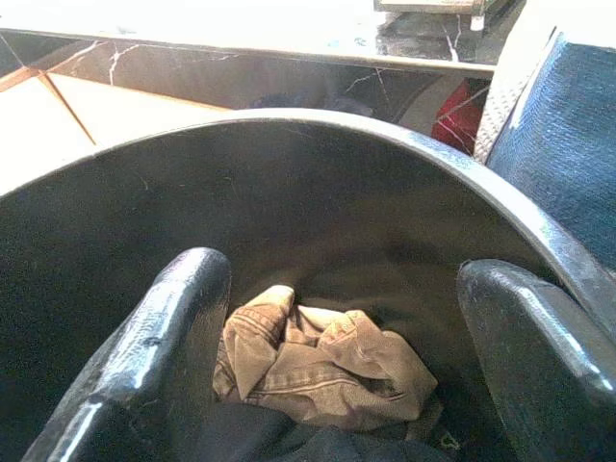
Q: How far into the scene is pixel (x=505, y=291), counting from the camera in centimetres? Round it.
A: It's about 8cm away.
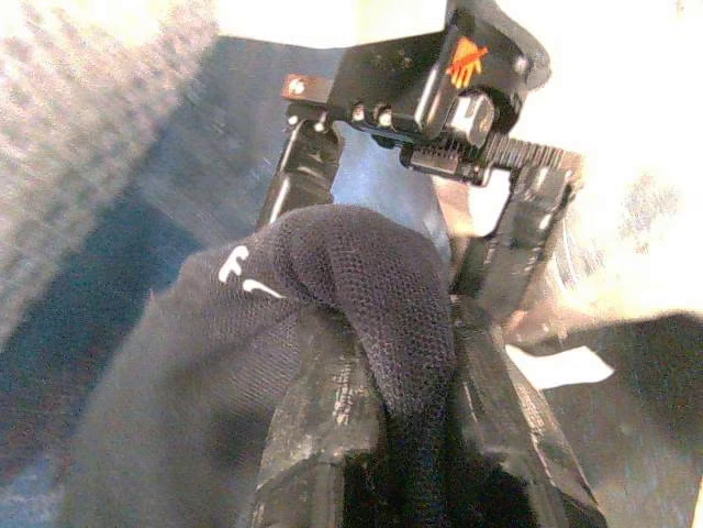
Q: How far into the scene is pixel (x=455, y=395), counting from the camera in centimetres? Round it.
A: It's about 6cm away.
